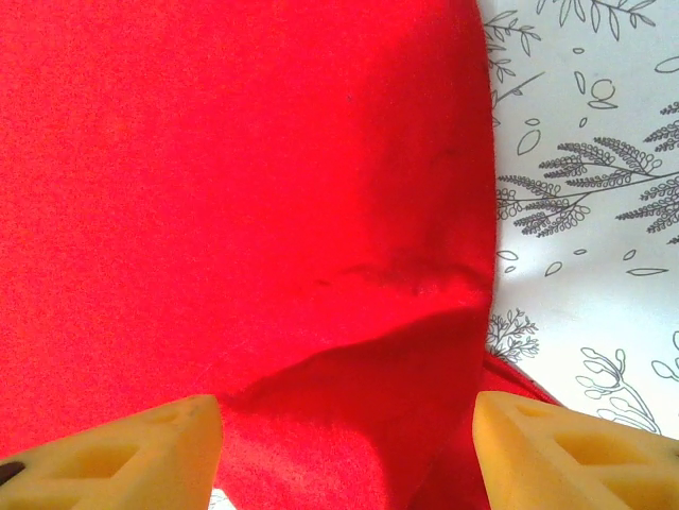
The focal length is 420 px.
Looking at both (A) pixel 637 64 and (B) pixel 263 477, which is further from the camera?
(B) pixel 263 477

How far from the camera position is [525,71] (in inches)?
5.05

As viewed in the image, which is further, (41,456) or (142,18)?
(142,18)

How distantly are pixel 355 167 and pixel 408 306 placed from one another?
5.5 centimetres

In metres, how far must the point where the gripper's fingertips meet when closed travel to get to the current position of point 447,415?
0.06

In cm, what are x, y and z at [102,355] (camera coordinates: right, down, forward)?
(-13.2, 5.5, 22.6)

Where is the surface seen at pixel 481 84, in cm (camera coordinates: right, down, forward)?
(4.6, -5.6, 13.6)

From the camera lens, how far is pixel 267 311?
0.18 meters

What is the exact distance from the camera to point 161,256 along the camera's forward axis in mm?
203

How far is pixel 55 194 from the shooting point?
22.3 centimetres

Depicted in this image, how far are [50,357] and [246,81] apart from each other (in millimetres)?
197

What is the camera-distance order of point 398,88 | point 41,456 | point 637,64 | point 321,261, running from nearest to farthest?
point 41,456, point 637,64, point 398,88, point 321,261

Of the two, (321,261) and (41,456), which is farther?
(321,261)

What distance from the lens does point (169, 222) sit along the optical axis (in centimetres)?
19.8

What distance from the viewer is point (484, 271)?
0.14 meters

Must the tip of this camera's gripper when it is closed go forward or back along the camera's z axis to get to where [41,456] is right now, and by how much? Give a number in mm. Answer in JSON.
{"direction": "back", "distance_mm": 28}

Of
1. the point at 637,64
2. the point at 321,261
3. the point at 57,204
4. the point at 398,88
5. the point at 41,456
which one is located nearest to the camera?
the point at 41,456

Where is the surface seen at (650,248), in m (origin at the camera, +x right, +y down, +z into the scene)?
(0.087, -0.002, 0.116)

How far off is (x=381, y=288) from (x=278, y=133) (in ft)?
0.25

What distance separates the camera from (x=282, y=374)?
0.17 m

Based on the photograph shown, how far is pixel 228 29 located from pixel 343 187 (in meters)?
0.08

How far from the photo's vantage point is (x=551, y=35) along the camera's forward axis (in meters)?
0.12

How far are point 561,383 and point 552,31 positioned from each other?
108 mm

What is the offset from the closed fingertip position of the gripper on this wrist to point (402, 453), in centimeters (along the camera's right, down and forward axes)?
(2.0, 3.3, 4.9)

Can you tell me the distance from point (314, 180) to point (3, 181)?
0.640 ft

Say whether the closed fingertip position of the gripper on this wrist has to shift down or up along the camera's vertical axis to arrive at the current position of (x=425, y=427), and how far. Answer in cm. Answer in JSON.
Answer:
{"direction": "down", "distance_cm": 2.3}

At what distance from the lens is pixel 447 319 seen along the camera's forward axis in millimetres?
145
